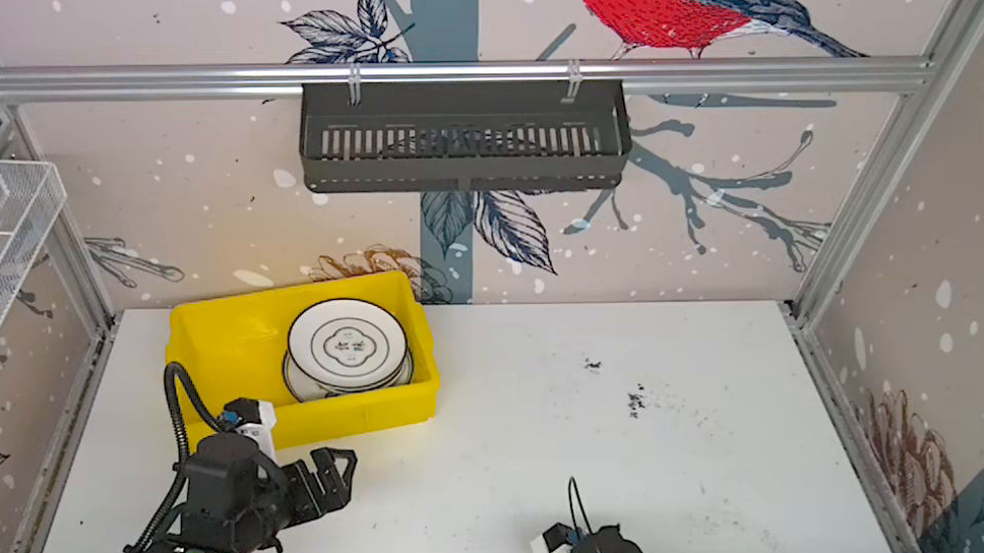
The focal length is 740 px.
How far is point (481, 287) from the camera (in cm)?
127.5
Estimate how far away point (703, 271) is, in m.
1.25
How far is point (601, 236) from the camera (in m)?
1.20
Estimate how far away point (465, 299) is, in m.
1.29
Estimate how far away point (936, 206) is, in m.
1.00
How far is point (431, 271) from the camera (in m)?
1.25
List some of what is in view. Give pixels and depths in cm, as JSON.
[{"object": "white plate black clover pattern", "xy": [342, 342], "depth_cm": 112.9}, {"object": "cream plate", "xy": [305, 386], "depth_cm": 110.7}, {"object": "black hanging basket", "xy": [463, 137], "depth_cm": 108.7}]
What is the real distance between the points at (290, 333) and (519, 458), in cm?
39.0
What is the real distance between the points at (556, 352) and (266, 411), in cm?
55.8
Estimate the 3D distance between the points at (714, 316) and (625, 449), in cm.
32.7
